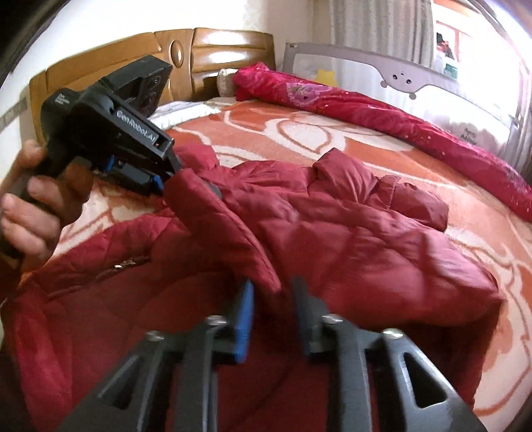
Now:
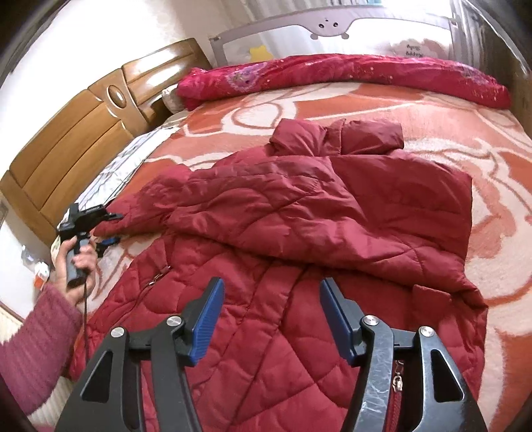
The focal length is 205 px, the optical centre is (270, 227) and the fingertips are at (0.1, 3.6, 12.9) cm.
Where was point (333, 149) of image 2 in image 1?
[382, 205]
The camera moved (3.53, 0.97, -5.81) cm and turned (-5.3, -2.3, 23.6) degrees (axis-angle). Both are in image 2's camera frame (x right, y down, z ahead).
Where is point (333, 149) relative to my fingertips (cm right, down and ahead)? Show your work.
Same point in image 1: (382, 205)
Lens distortion: too large to triangulate
Depth ≈ 31.1 cm
Right of the camera ≈ 10.6 cm
Down from the camera ≈ -13.0 cm
Offset = (right, down, depth) - fingertips = (10.6, -13.0, 31.1) - (0.1, 3.6, 12.9) = (10.5, -16.6, 18.2) cm
If I closed now, would that point be between the fingertips? no
